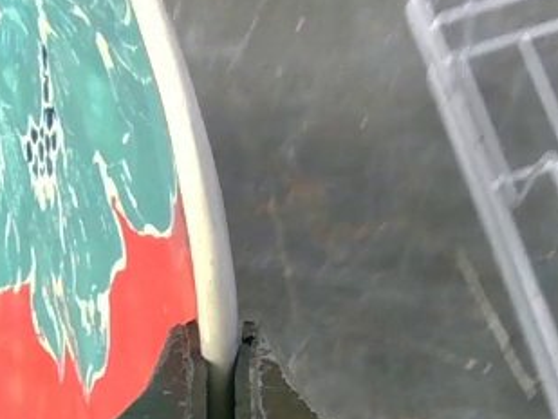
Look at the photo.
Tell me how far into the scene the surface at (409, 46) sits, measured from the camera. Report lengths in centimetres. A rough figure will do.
39
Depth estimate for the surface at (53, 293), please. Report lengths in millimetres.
239
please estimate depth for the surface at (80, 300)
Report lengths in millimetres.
221
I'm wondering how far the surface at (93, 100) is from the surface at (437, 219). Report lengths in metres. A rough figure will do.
0.20
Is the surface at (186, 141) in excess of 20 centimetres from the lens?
no
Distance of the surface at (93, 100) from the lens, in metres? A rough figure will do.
0.20
